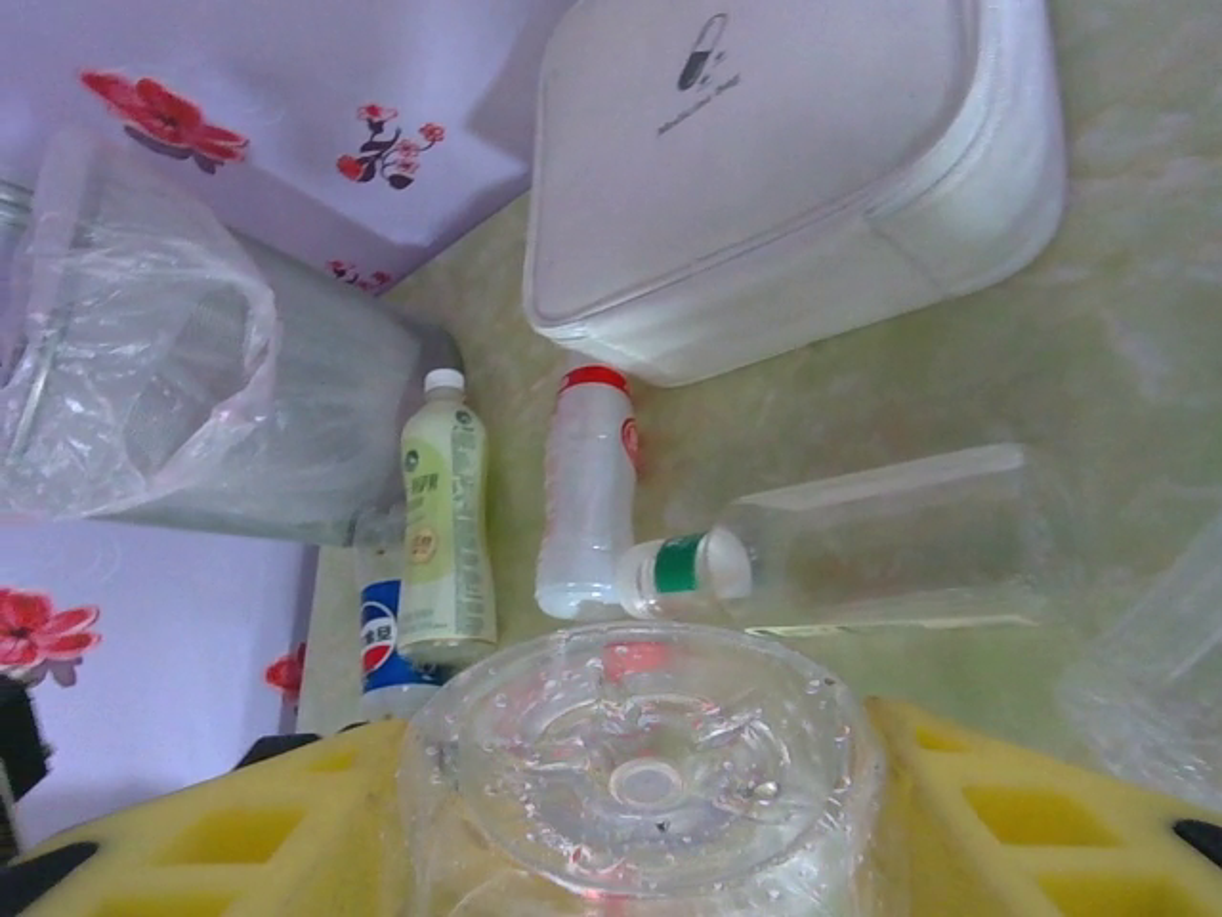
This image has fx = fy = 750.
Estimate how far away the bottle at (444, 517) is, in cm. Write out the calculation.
True size ≈ 5.2 cm
Edges: (407, 517), (484, 517)
Apparent size = 484 − 407 = 77 px
Depth = focal length × true size / apparent size = 750 × 5.2 / 77 = 50.6 cm
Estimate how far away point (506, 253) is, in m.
0.627
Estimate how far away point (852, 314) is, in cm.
34.7
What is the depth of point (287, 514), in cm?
54.6
